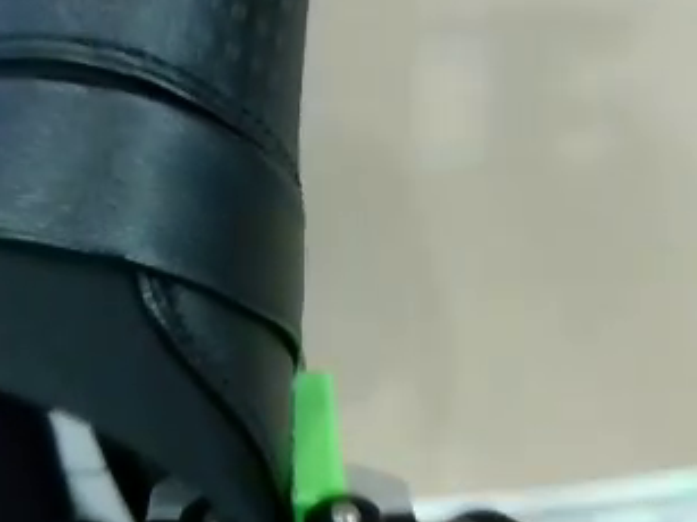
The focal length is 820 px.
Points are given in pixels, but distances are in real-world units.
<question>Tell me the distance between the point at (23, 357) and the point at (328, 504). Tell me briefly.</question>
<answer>The distance is about 46 millimetres.</answer>
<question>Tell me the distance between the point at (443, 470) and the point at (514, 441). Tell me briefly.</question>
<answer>The distance is about 33 millimetres.</answer>
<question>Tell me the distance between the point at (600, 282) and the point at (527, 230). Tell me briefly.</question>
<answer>The distance is about 38 millimetres.</answer>
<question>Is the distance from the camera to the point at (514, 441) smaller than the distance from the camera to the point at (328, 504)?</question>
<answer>No</answer>
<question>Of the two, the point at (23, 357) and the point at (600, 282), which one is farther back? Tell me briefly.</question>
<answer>The point at (600, 282), it's more distant.</answer>
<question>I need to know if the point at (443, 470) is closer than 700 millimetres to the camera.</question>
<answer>Yes</answer>
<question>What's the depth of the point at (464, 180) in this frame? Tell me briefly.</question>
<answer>Around 319 millimetres.</answer>
